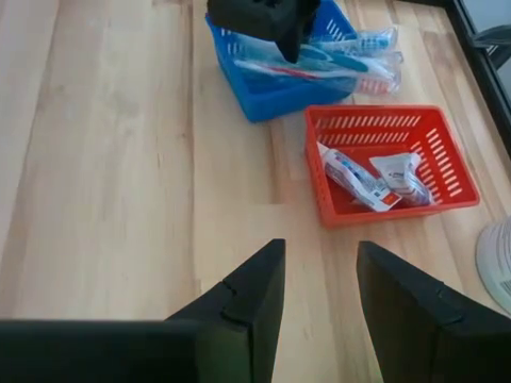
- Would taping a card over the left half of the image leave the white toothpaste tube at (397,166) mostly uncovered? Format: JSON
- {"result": "yes"}
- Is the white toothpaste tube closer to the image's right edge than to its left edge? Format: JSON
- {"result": "yes"}
